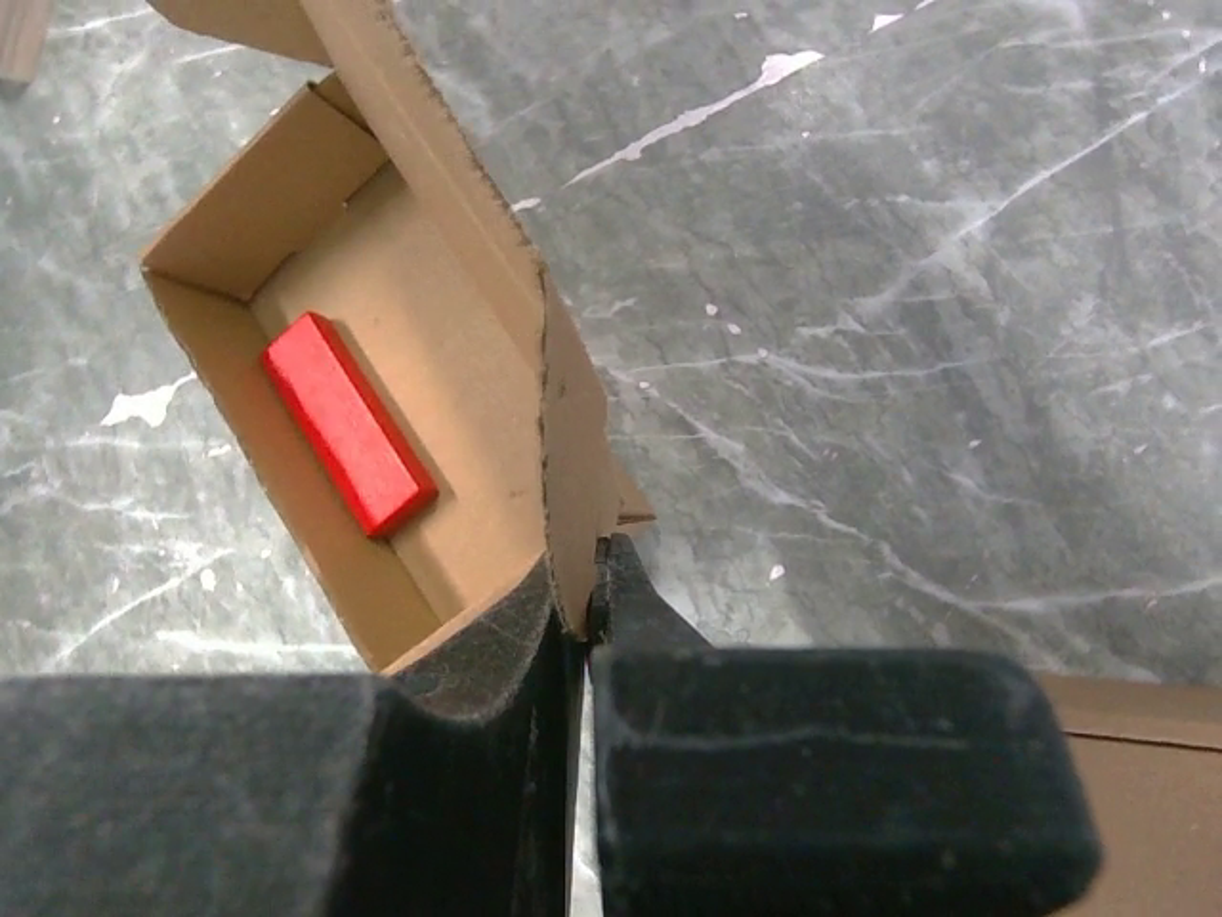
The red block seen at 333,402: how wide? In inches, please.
1.2 inches.
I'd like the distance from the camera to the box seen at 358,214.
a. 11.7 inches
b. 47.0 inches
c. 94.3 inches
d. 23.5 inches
a
